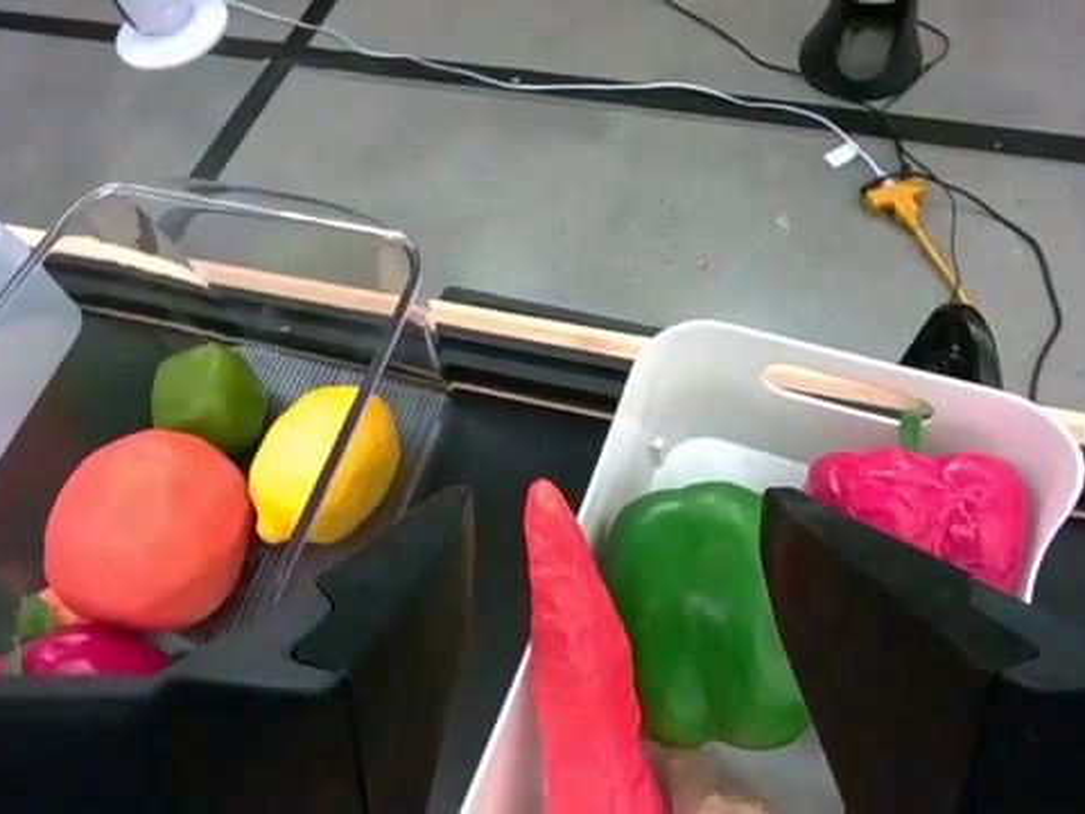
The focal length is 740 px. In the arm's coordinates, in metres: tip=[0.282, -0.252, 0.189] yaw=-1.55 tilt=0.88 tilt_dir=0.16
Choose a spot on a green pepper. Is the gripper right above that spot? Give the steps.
Green pepper: pixel (717, 688)
Spot straight below the gripper: (669, 670)
Error right in the image ≈ 0.014 m
Error up in the image ≈ -0.005 m
Image right, in the arm's axes = (cos(yaw), sin(yaw)) = (cos(-1.55), sin(-1.55)) = (0.021, -1.000)
Image up, in the arm's axes = (-sin(yaw), cos(yaw)) = (1.000, 0.021)
Move = error right × image right + error up × image up = 0.014 × (0.021, -1.000) + (-0.005) × (1.000, 0.021) = (-0.005, -0.014) m
Goal = tip + move = (0.282, -0.252) + (-0.005, -0.014) = (0.277, -0.266) m
Distance to move = √((-0.005)² + (-0.014)²) = 0.015 m
Lined up (within 0.02 m)? 0.015 < 0.02, so yes
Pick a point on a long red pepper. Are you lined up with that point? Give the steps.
Long red pepper: pixel (582, 674)
Spot straight below the gripper: (669, 670)
Error right in the image ≈ -0.022 m
Error up in the image ≈ -0.005 m
Image right, in the arm's axes = (cos(yaw), sin(yaw)) = (cos(-1.55), sin(-1.55)) = (0.021, -1.000)
Image up, in the arm's axes = (-sin(yaw), cos(yaw)) = (1.000, 0.021)
Move = error right × image right + error up × image up = -0.022 × (0.021, -1.000) + (-0.005) × (1.000, 0.021) = (-0.005, 0.022) m
Goal = tip + move = (0.282, -0.252) + (-0.005, 0.022) = (0.277, -0.230) m
Distance to move = √((-0.005)² + 0.022²) = 0.023 m
Lined up (within 0.02 m)? 0.023 ≥ 0.02, so no
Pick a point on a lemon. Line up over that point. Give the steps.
Lemon: pixel (294, 448)
Spot straight below the gripper: (669, 670)
Error right in the image ≈ -0.141 m
Error up in the image ≈ 0.087 m
Image right, in the arm's axes = (cos(yaw), sin(yaw)) = (cos(-1.55), sin(-1.55)) = (0.021, -1.000)
Image up, in the arm's axes = (-sin(yaw), cos(yaw)) = (1.000, 0.021)
Move = error right × image right + error up × image up = -0.141 × (0.021, -1.000) + 0.087 × (1.000, 0.021) = (0.084, 0.143) m
Goal = tip + move = (0.282, -0.252) + (0.084, 0.143) = (0.366, -0.109) m
Distance to move = √(0.084² + 0.143²) = 0.166 m
Lined up before the move (within 0.02 m)? 0.166 ≥ 0.02, so no
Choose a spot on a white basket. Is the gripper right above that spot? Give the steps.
White basket: pixel (713, 426)
Spot straight below the gripper: (669, 670)
Error right in the image ≈ 0.022 m
Error up in the image ≈ 0.097 m
Image right, in the arm's axes = (cos(yaw), sin(yaw)) = (cos(-1.55), sin(-1.55)) = (0.021, -1.000)
Image up, in the arm's axes = (-sin(yaw), cos(yaw)) = (1.000, 0.021)
Move = error right × image right + error up × image up = 0.022 × (0.021, -1.000) + 0.097 × (1.000, 0.021) = (0.097, -0.020) m
Goal = tip + move = (0.282, -0.252) + (0.097, -0.020) = (0.379, -0.272) m
Distance to move = √(0.097² + (-0.020)²) = 0.099 m
Lined up (within 0.02 m)? 0.099 ≥ 0.02, so no
